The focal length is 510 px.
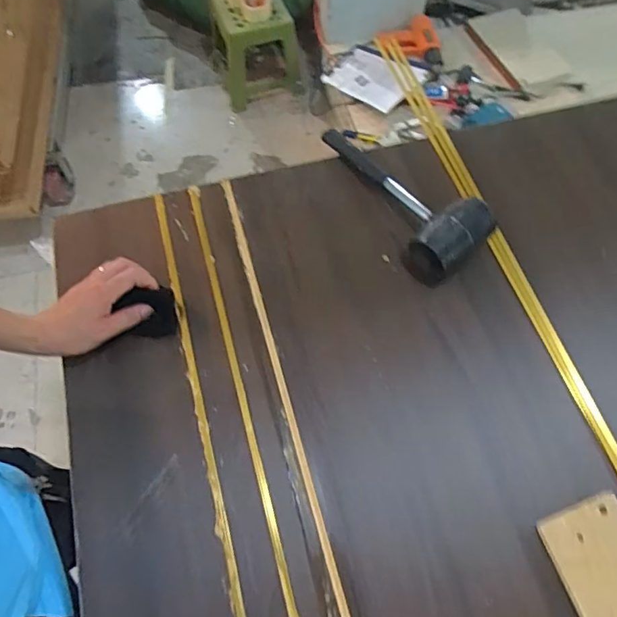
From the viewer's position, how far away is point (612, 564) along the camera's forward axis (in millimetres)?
548

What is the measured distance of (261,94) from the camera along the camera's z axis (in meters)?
1.940

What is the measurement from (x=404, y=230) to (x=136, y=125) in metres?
1.531

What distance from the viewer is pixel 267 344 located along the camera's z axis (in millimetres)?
660

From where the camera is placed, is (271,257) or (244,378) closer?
(244,378)

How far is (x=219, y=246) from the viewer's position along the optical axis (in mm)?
712

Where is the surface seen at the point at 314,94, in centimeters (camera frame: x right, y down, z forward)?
(2.4, -84.9, 196.5)

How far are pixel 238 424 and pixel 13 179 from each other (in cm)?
117.8

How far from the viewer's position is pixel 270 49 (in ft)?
6.688

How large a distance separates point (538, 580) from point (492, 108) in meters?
1.365

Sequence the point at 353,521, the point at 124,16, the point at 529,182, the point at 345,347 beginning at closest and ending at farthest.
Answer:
the point at 353,521 → the point at 345,347 → the point at 529,182 → the point at 124,16

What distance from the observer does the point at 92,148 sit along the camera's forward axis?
178.1 centimetres

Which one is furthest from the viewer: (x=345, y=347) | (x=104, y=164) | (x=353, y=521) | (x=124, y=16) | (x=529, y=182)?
(x=124, y=16)

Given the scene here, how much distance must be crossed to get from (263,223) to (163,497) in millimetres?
381

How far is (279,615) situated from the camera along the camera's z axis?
54.2 centimetres

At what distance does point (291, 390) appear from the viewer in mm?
655

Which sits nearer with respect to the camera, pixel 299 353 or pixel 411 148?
pixel 299 353

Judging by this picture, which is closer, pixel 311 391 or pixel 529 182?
pixel 311 391

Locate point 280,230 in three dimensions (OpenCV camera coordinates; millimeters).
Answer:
(-41, -116, 746)

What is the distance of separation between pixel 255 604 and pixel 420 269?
0.435 metres

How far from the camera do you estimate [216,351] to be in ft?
2.175

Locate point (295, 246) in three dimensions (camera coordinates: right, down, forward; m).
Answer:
(-0.018, -0.091, 0.738)

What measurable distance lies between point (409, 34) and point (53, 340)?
1.767 metres
